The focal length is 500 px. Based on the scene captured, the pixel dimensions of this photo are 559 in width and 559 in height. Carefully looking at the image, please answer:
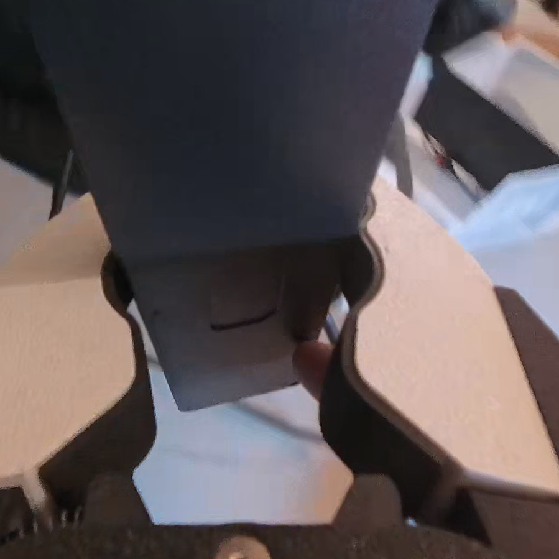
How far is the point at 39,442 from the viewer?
6.6 cm

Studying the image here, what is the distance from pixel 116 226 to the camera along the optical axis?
8.0cm

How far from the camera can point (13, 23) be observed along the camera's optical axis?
335mm

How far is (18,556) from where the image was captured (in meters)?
0.05

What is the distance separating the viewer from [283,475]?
282 millimetres

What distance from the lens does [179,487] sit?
0.26 meters

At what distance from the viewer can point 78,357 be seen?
0.08 metres

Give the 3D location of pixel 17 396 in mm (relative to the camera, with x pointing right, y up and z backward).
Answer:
(-37, -16, -71)

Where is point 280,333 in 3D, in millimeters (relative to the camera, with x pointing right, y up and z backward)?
(-1, -12, -126)

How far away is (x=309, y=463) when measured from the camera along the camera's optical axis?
0.29m

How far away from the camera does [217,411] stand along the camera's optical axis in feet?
0.96

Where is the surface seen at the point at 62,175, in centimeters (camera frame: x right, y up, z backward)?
(-15.8, 7.6, -34.2)

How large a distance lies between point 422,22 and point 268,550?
6.1 centimetres
